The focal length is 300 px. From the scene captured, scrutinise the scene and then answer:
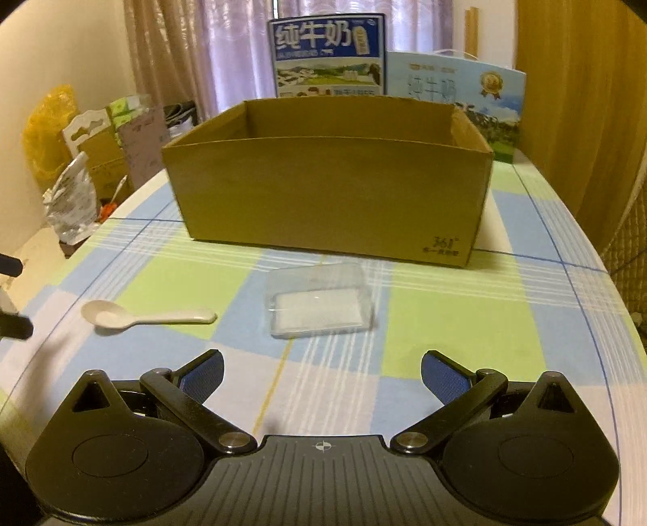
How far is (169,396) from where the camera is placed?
73mm

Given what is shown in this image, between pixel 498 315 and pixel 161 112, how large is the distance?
155.5cm

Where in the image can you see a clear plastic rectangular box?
(320, 302)

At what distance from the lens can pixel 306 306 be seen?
0.27m

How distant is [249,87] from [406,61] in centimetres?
125.1

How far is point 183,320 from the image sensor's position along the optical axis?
26.4cm

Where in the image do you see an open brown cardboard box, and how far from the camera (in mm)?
(328,194), 278 mm

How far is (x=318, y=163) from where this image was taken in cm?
25.6

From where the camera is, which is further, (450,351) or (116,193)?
(116,193)

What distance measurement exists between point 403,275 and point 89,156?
134.4 cm

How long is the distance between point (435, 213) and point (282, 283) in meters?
0.16

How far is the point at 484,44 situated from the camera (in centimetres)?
61.2

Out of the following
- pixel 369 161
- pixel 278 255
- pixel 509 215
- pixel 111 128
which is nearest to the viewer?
pixel 369 161

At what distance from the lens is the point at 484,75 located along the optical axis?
40.7 cm

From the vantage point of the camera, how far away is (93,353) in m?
0.23

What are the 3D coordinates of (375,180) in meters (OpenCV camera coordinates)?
(0.046, -0.088, 0.255)

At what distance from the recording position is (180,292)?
29.8 cm

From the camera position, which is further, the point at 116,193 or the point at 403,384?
the point at 116,193

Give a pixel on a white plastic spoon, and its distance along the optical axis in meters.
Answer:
(142, 316), 0.269 meters

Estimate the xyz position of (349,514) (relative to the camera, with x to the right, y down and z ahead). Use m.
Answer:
(0.004, 0.038, 0.038)
